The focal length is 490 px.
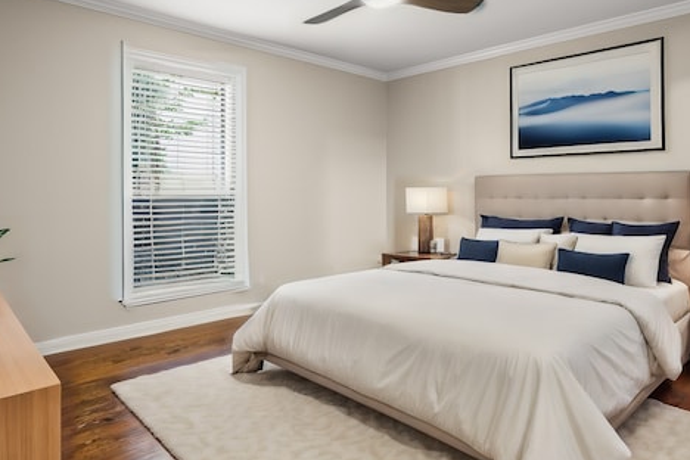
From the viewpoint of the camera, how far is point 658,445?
240cm

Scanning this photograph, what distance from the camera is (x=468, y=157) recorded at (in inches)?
202

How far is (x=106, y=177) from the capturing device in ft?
12.0

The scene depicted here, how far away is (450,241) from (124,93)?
11.4 ft

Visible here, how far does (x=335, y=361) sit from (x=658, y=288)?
226 centimetres

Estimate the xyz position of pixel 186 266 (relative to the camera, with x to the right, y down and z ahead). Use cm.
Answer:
(-138, 31, 419)

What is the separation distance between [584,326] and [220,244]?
122 inches

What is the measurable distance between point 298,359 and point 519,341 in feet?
4.18

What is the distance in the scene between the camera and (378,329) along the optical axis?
2472mm

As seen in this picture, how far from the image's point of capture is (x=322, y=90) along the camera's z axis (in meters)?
5.14

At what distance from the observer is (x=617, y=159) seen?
4.20 meters

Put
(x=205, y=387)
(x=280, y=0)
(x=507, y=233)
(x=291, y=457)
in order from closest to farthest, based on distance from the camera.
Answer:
(x=291, y=457)
(x=205, y=387)
(x=280, y=0)
(x=507, y=233)

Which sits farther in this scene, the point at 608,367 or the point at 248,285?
the point at 248,285

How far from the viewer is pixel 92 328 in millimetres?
3650

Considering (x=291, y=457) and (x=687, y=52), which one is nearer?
(x=291, y=457)

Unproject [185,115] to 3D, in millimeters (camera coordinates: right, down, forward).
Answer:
(-1375, -982, 4072)

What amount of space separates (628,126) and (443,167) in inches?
69.9

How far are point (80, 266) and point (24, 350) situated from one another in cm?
224

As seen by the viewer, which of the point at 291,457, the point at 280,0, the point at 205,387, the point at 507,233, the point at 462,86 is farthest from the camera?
the point at 462,86

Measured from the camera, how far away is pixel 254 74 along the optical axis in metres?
4.54

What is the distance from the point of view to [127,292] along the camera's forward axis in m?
3.79

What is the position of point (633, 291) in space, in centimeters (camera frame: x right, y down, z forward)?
(167, 35, 297)
